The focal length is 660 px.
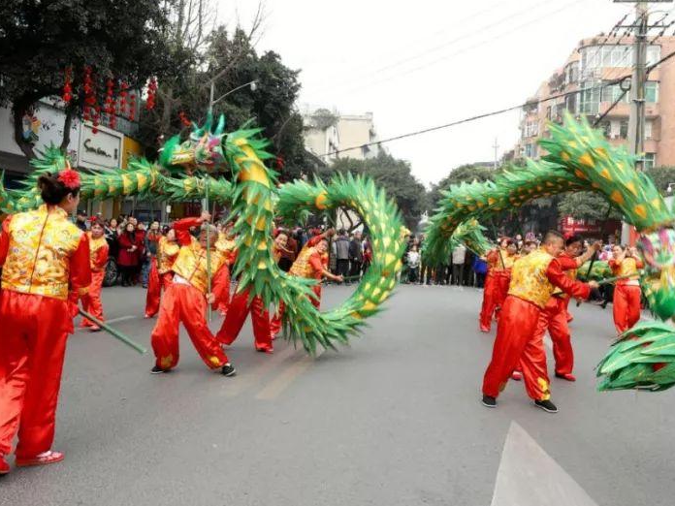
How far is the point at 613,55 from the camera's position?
3901 cm

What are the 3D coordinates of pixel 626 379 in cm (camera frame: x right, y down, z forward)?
(163, 71, 373)

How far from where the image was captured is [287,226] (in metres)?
10.5

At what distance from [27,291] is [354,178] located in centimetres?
581

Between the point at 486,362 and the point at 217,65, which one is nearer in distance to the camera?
the point at 486,362

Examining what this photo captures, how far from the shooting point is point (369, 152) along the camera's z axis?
75.3 meters

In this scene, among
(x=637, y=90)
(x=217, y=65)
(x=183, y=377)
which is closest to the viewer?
(x=183, y=377)

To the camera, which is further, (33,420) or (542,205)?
(542,205)

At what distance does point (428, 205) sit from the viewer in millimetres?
54904

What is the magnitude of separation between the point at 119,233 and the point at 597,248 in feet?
36.1

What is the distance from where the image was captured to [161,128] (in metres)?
21.0

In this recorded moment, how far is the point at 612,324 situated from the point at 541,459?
8570mm

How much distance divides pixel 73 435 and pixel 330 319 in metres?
3.56

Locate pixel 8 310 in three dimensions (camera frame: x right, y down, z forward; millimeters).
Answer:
(-1789, 314, 3640)

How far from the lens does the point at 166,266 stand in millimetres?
6668

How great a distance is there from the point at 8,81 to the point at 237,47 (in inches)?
417

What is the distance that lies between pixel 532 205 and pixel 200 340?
35472mm

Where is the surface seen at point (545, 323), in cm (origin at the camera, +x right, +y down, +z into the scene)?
(181, 61, 576)

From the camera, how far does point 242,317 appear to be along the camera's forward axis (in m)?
7.09

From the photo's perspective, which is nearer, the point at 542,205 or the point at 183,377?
the point at 183,377

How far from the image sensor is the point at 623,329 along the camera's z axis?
8.88 metres

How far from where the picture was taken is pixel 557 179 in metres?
6.25

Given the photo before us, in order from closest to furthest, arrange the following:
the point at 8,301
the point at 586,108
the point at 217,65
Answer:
the point at 8,301 → the point at 217,65 → the point at 586,108
